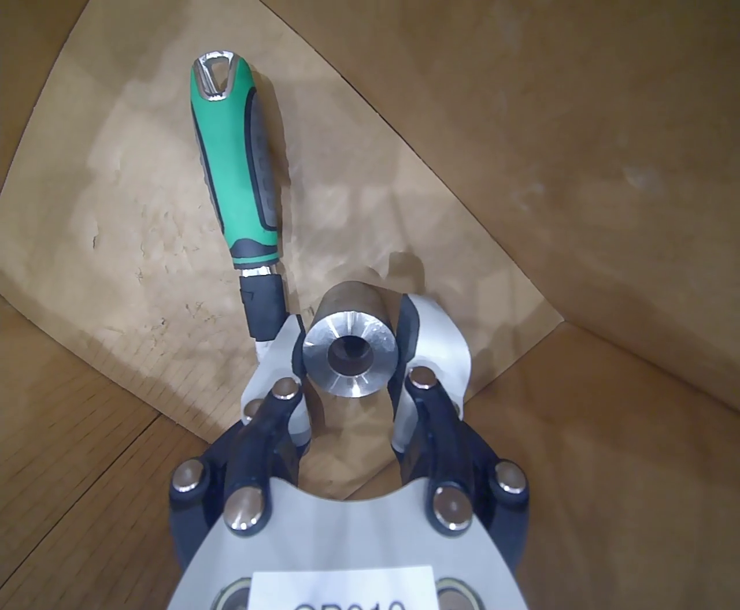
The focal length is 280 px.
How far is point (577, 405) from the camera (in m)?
0.127
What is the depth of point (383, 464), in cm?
20.2
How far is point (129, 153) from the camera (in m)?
0.128
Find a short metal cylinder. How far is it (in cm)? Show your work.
Position in the image: (350, 350)
Endpoints: (303, 352), (391, 329)
Apparent size = √((391 - 303)² + (352 - 329)²) = 91 px
Real size ≈ 3.5 cm
Depth = focal length × real size / apparent size = 280 × 3.5 / 91 = 10.8 cm
